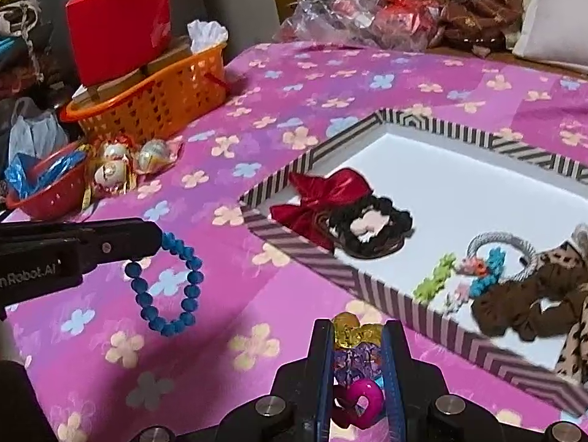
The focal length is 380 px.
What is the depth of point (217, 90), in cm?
63.6
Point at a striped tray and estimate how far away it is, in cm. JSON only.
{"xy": [531, 378], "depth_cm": 19.0}
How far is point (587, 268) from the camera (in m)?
0.229
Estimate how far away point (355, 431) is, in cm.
20.6
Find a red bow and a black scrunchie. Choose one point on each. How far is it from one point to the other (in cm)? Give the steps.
Red bow: pixel (344, 186), depth ≈ 35.6 cm
Black scrunchie: pixel (399, 225), depth ≈ 31.2 cm
Gap across the image ≈ 5.9 cm
Depth gap = 35.6 − 31.2 = 4.4 cm
Total distance = √(gap across the image² + depth gap²) = √(5.9² + 4.4²) = 7.4 cm
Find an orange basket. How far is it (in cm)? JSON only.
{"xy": [177, 89], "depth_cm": 57.0}
